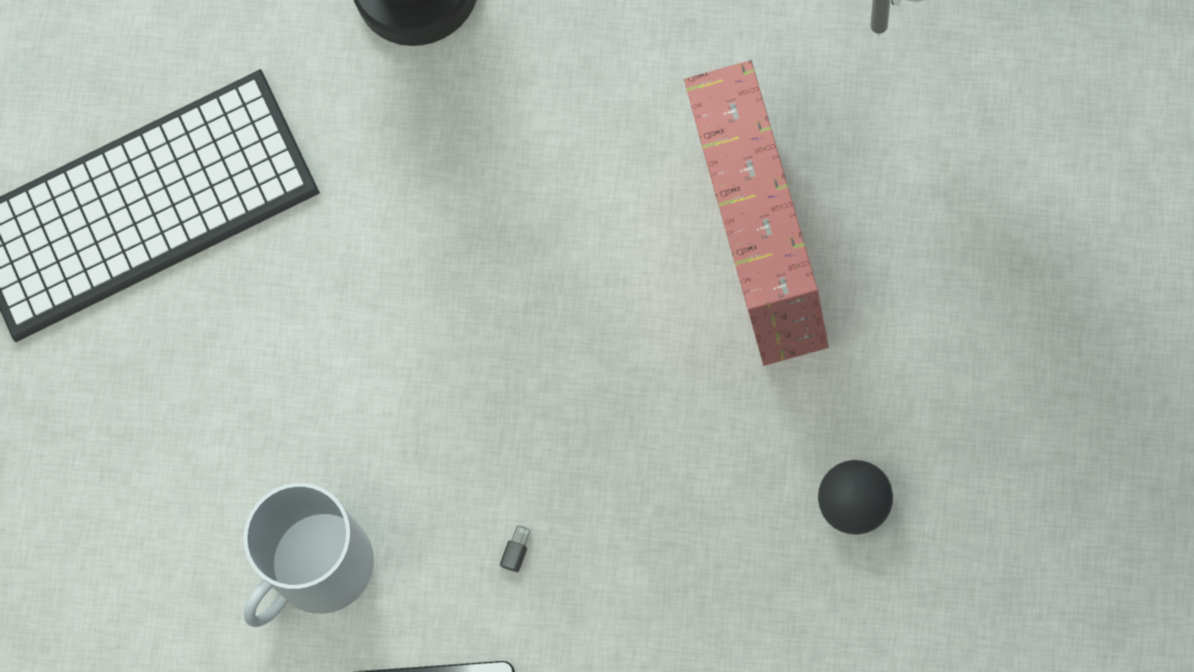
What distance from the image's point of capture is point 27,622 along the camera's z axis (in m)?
2.709

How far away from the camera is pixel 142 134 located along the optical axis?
2811 millimetres

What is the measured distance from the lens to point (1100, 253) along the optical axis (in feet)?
8.805

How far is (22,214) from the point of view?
9.199 ft

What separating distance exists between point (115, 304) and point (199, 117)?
0.183m

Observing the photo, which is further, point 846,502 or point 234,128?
point 234,128

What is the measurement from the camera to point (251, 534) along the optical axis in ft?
8.565

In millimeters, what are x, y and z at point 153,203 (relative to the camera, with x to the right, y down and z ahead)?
(-394, -118, 2788)

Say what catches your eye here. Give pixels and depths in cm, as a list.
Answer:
- keyboard (147, 203): 278.9 cm
- ball (855, 497): 258.6 cm

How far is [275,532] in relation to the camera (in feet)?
8.783

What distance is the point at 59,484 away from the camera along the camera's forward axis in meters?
2.742

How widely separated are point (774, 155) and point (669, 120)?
8.67 inches

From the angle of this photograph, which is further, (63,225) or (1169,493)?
(63,225)

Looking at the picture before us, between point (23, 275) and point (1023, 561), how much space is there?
91.4cm

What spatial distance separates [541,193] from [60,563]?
530 millimetres

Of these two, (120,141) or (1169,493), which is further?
(120,141)

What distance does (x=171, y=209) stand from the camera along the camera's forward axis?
9.134 ft

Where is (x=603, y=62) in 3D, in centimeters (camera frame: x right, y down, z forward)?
(0.6, -24.3, 279.1)
